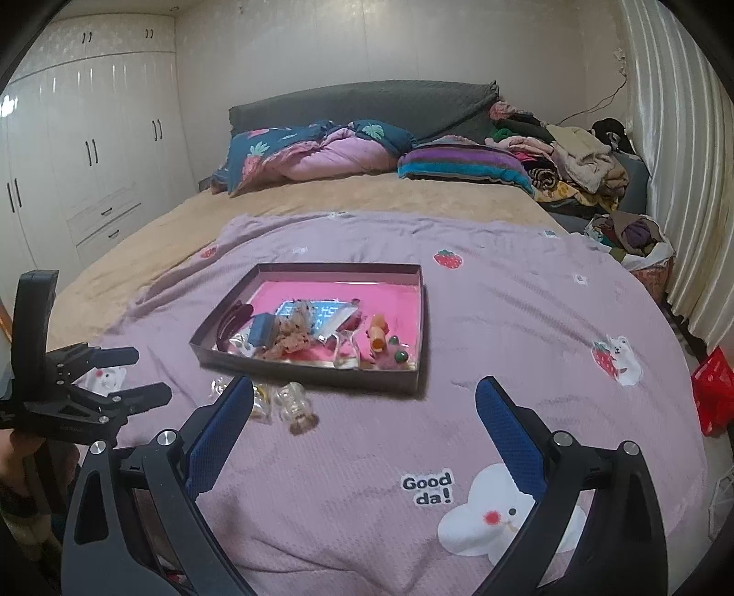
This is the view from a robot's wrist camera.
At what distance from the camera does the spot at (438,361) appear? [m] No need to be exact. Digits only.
0.33
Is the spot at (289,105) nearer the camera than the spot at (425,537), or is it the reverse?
spot at (425,537)
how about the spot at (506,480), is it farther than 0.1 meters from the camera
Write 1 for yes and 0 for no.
1
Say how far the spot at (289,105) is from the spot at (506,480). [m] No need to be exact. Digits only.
2.44
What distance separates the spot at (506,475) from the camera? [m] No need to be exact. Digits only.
0.20
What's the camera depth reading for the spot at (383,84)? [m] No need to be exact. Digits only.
1.66
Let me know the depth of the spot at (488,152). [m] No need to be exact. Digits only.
1.06
